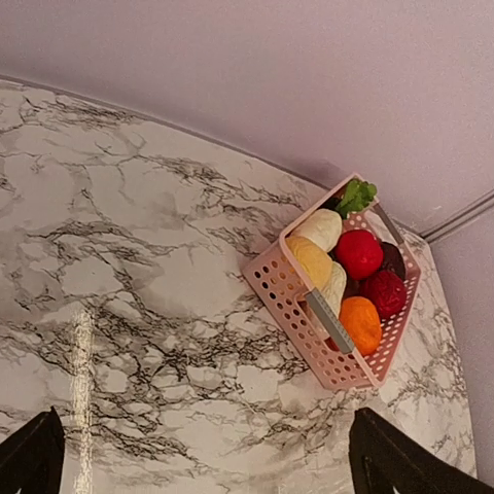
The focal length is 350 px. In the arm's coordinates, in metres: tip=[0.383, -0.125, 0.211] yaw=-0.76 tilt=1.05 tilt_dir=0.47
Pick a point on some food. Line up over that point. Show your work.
Food: pixel (311, 256)
Where the gripper would land: (80, 429)
Gap right in the image ≈ 0.207 m
Gap up in the image ≈ 0.179 m
Image right, in the arm's axes = (cos(yaw), sin(yaw)) = (cos(-0.76), sin(-0.76)) = (0.725, -0.689)
Image up, in the arm's axes = (-sin(yaw), cos(yaw)) = (0.689, 0.725)
Move = gap right × image right + gap up × image up = 0.207 × (0.725, -0.689) + 0.179 × (0.689, 0.725) = (0.273, -0.013) m
Target = tip + move = (0.383, -0.125) + (0.273, -0.013) = (0.656, -0.138) m
Length of the move = √(0.273² + (-0.013)²) = 0.273 m
Lined up already (within 0.02 m)? 0.273 ≥ 0.02, so no
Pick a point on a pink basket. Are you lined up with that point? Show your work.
Pink basket: pixel (274, 273)
Where the gripper would land: (80, 429)
Gap right in the image ≈ 0.178 m
Gap up in the image ≈ 0.166 m
Image right, in the arm's axes = (cos(yaw), sin(yaw)) = (cos(-0.76), sin(-0.76)) = (0.725, -0.689)
Image up, in the arm's axes = (-sin(yaw), cos(yaw)) = (0.689, 0.725)
Move = gap right × image right + gap up × image up = 0.178 × (0.725, -0.689) + 0.166 × (0.689, 0.725) = (0.243, -0.002) m
Target = tip + move = (0.383, -0.125) + (0.243, -0.002) = (0.626, -0.127) m
Length of the move = √(0.243² + (-0.002)²) = 0.243 m
Lined up (within 0.02 m)? 0.243 ≥ 0.02, so no
